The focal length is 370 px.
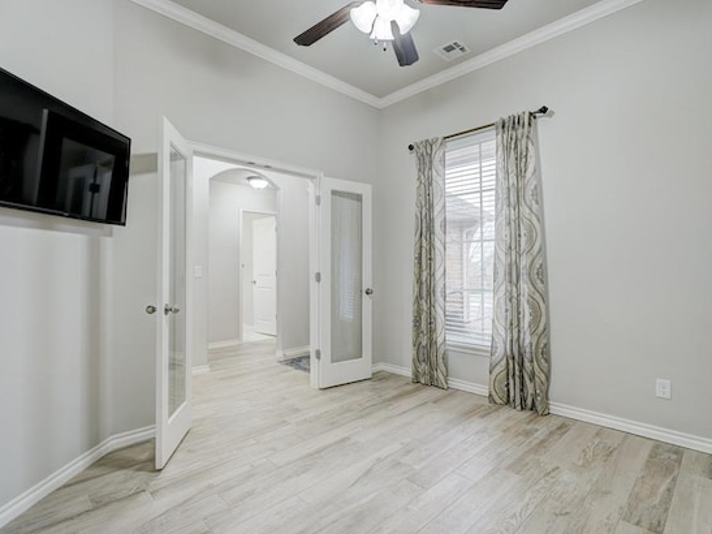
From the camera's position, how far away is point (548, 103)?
305 cm

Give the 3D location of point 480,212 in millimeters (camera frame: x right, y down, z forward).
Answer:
(1207, -521, 3520)

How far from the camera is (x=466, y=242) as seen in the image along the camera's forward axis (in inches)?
144

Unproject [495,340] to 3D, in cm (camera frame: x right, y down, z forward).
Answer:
(125, 66, 327)

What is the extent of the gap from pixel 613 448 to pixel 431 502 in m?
1.43

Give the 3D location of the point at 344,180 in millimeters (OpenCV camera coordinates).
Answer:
(-121, -935, 3997)

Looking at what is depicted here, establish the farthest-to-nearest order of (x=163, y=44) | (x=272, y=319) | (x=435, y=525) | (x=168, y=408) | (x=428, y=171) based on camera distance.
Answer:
1. (x=272, y=319)
2. (x=428, y=171)
3. (x=163, y=44)
4. (x=168, y=408)
5. (x=435, y=525)

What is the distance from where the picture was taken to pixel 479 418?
2954 millimetres

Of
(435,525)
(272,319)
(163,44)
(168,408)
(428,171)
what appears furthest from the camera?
(272,319)

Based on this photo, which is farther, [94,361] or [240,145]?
[240,145]

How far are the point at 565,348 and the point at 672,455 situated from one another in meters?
0.91

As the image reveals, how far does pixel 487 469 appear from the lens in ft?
7.21

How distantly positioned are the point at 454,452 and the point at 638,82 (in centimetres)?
292

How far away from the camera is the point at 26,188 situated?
186 centimetres

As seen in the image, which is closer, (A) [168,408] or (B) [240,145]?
(A) [168,408]

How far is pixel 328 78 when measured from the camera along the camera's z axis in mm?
3877

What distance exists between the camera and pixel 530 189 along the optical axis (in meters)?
3.05

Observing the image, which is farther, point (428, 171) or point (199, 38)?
point (428, 171)

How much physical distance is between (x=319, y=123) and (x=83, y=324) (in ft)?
8.95

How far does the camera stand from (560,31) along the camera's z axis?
2.98 meters

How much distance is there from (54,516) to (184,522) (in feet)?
2.20

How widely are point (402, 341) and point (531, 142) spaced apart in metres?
2.42

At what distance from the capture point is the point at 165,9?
279 cm
